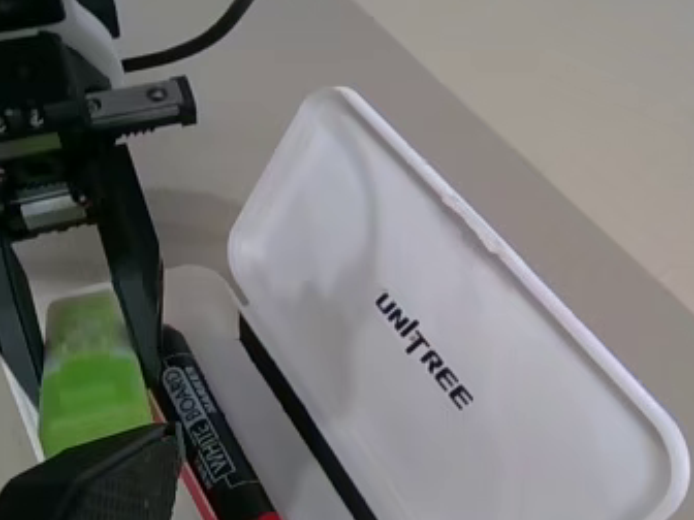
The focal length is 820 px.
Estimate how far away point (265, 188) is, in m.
0.32
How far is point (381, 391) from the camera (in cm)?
27.7
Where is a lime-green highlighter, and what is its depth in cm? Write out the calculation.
Pixel: (91, 388)
Endpoints: (42, 382), (134, 352)
Span in pixels = √((134 - 42)² + (382 - 352)²) = 97 px
Physical span ≈ 2.7 cm
Distance = focal length · physical span / span in pixels = 820 · 2.7 / 97 = 22.8 cm
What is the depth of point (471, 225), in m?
0.24
